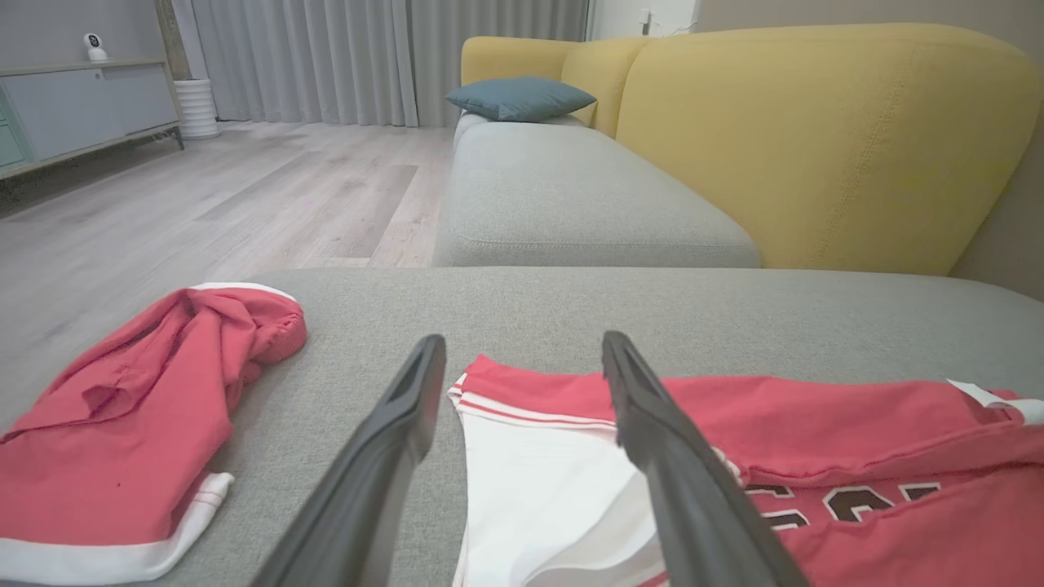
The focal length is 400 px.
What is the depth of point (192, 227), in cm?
139.7
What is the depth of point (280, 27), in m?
2.99
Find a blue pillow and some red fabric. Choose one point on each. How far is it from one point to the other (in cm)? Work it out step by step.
Blue pillow: at (512, 99), depth ≈ 156.4 cm
Red fabric: at (813, 439), depth ≈ 24.0 cm
Difference in the image plane ≈ 94.5 cm
Depth difference = 156.4 - 24.0 = 132.4 cm
Total distance = sqrt(difference in the image plane^2 + depth difference^2) = sqrt(94.5^2 + 132.4^2) = 162.7 cm
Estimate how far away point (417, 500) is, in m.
0.21
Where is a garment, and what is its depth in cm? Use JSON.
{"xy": [110, 494], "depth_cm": 19.5}
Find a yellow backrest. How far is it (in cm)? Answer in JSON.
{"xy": [842, 131], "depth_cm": 57.4}
